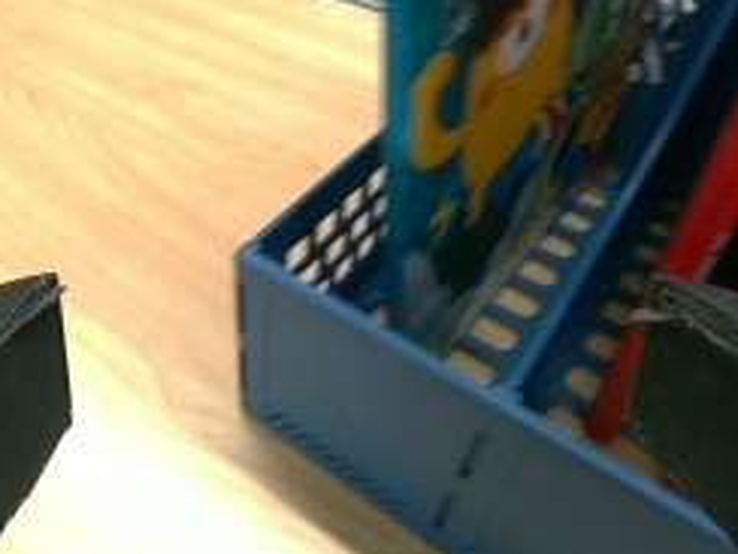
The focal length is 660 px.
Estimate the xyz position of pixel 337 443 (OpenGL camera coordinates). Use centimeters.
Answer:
(-1.1, -5.6, -22.4)

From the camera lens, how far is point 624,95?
36.0 centimetres

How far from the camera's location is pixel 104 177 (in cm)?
33.6

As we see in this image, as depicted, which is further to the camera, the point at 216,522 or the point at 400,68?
the point at 216,522

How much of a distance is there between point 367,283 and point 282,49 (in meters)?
0.23

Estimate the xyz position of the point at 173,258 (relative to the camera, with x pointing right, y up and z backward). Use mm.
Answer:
(-93, 9, -304)

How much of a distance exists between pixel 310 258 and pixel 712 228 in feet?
0.40

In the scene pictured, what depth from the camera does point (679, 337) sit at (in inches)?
3.42

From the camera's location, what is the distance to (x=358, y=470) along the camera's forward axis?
0.23m

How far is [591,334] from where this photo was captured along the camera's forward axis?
11.76 inches

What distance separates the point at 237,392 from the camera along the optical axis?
260mm

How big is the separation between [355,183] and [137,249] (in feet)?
0.42

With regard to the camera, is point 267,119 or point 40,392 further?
point 267,119

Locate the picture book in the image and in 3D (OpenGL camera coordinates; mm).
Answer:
(500,95), at (43, 60, -221)

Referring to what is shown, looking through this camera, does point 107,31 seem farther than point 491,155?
Yes

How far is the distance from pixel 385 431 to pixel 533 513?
4.6 cm

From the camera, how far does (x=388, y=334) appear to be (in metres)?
0.17

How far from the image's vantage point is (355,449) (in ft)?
0.72
